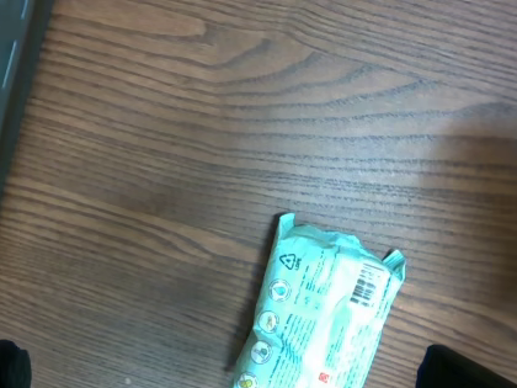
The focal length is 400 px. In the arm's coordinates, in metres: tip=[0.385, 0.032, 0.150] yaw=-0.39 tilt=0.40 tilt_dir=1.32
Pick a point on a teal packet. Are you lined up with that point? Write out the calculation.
Teal packet: pixel (330, 288)
Going straight down, the gripper lands at: (231, 262)
Gap right in the picture ≈ 0.057 m
Gap up in the picture ≈ -0.010 m
Picture right, in the arm's axes = (cos(yaw), sin(yaw)) = (cos(-0.39), sin(-0.39)) = (0.925, -0.380)
Picture up, in the arm's axes = (-sin(yaw), cos(yaw)) = (0.380, 0.925)
Move = gap right × picture right + gap up × picture up = 0.057 × (0.925, -0.380) + (-0.010) × (0.380, 0.925) = (0.049, -0.031) m
New position = tip + move = (0.385, 0.032) + (0.049, -0.031) = (0.434, 0.001) m
Length of the move = √(0.049² + (-0.031)²) = 0.058 m
Lined up (within 0.02 m)? 0.058 ≥ 0.02, so no
